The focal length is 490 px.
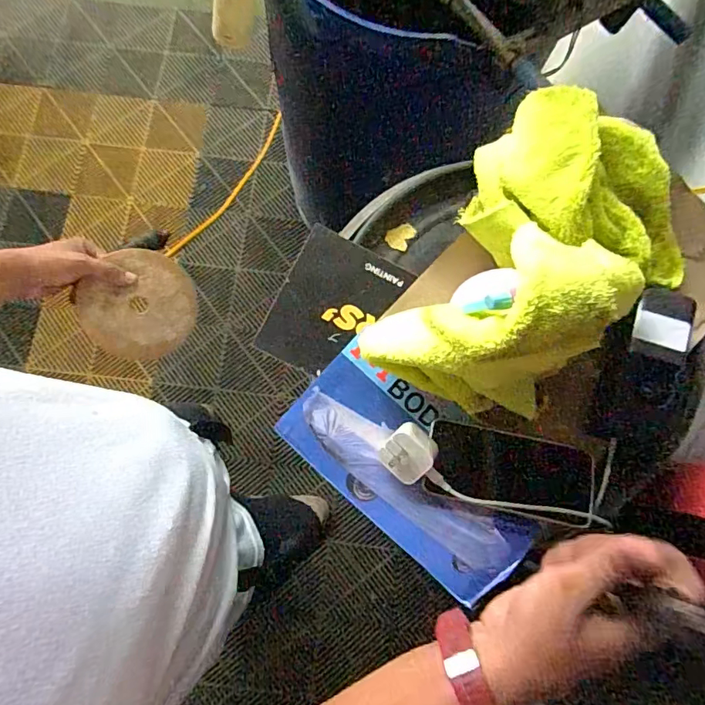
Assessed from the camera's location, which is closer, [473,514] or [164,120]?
[473,514]

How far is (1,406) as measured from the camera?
29.7 centimetres

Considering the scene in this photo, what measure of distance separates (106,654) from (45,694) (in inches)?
1.60

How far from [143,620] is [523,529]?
1.148 feet

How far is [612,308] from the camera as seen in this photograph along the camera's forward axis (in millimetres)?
335

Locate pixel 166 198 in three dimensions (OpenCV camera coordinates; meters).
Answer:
(-0.636, -0.527, 1.659)

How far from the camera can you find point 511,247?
1.519 feet

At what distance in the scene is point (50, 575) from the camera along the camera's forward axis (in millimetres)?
238

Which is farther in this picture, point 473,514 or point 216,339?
point 216,339

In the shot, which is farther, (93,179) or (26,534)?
(93,179)

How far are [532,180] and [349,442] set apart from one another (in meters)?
0.313

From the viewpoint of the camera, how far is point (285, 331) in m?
1.570

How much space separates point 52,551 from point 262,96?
1730mm

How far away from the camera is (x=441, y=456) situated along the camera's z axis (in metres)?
0.521

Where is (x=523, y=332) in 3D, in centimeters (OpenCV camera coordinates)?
(11.8, -1.4, 34.0)

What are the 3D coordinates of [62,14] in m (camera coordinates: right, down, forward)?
(-1.025, -1.197, 1.702)

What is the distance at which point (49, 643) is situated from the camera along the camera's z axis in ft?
0.712

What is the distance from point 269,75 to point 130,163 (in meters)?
0.563

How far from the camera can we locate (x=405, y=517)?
48.9 cm

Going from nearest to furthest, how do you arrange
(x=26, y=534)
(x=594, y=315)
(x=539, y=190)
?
(x=26, y=534), (x=594, y=315), (x=539, y=190)

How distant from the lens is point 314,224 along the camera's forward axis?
1621mm

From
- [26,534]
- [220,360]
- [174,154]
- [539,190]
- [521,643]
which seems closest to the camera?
[26,534]

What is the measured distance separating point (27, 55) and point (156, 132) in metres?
0.564
